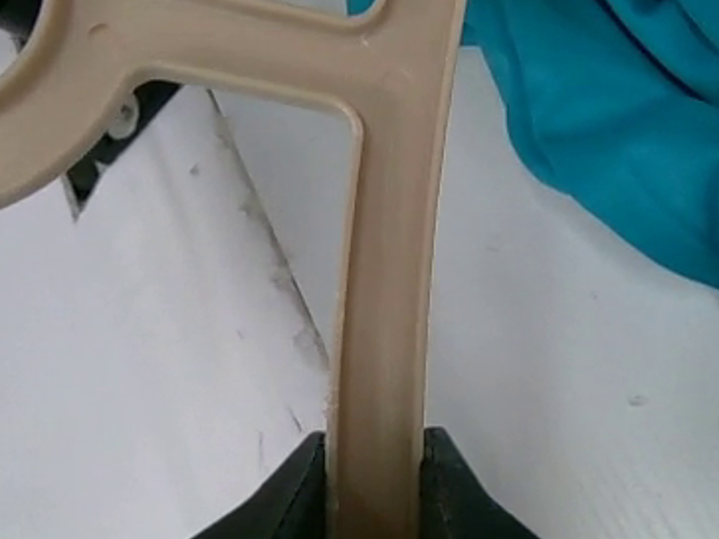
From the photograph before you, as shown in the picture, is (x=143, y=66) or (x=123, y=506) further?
(x=123, y=506)

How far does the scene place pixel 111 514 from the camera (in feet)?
1.456

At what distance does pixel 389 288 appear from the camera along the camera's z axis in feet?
0.412

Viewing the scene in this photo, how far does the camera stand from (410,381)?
0.124m

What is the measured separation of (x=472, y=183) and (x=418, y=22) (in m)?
0.198

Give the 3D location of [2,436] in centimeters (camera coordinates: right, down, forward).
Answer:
(-23.6, 11.1, 52.2)

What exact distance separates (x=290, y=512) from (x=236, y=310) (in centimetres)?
30.6

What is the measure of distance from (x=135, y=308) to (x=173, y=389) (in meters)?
0.057

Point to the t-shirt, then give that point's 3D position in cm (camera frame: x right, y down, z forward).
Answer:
[700,80], at (11.0, -6.1, 25.2)

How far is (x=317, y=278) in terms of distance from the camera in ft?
1.224

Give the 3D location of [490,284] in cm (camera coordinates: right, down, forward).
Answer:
(5.3, 0.6, 31.8)

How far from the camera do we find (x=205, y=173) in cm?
42.8

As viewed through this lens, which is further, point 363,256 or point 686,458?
point 686,458

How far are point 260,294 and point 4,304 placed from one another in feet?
0.774

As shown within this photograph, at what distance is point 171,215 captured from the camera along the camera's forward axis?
44.0 centimetres

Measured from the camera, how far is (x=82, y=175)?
0.497 meters

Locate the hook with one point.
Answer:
(8, 102)

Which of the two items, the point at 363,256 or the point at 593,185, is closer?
the point at 363,256

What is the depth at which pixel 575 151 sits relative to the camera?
9.79 inches
